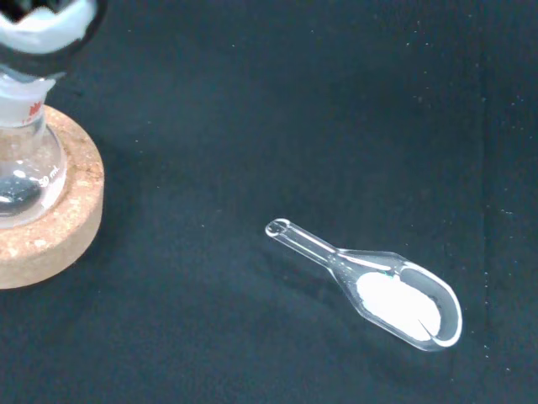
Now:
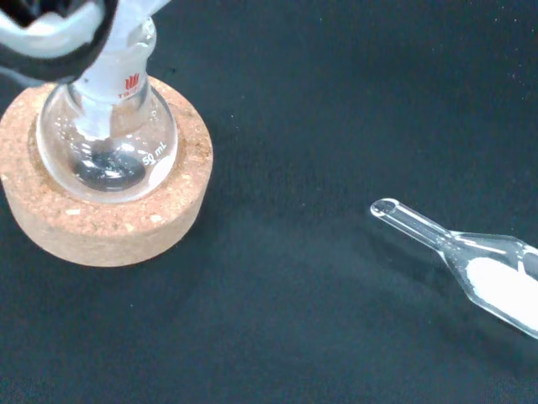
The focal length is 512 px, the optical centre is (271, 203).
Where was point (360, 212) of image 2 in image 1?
[258, 232]
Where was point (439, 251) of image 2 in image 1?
[328, 267]
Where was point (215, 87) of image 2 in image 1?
[122, 112]
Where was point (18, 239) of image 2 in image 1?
out of view
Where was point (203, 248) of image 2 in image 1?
[98, 270]
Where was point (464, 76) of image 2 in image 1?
[371, 99]
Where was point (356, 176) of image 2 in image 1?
[258, 197]
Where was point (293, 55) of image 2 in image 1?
[204, 80]
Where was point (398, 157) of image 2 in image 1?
[300, 178]
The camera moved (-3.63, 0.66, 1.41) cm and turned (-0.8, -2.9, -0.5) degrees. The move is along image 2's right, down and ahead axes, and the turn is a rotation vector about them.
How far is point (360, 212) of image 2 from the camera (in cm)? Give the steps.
Same point in image 1: (258, 232)
Lens distortion: small
With the camera's turn undone = (258, 232) rotated by (0.8, 2.9, 0.5) degrees = (284, 225)
Disparity in x = 284 − 360 = -76 px
Pixels from centre = 284 − 271 = 13 px
Depth = (focal length × move right − pixels from centre × move ahead) ÷ disparity = (512 × (-3.63) − 13 × 1.41) ÷ (-76) = (-1858.56 − 18.33) ÷ (-76) = -1876.89 ÷ (-76) = 24.7 cm
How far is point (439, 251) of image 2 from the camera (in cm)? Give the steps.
Same point in image 1: (328, 267)
Lens distortion: small
With the camera's turn undone = (328, 267) rotated by (0.8, 2.9, 0.5) degrees = (354, 261)
Disparity in x = 354 − 439 = -85 px
Pixels from centre = 354 − 271 = 83 px
Depth = (focal length × move right − pixels from centre × move ahead) ÷ disparity = (512 × (-3.63) − 83 × 1.41) ÷ (-85) = (-1858.56 − 117.03) ÷ (-85) = -1975.59 ÷ (-85) = 23.2 cm
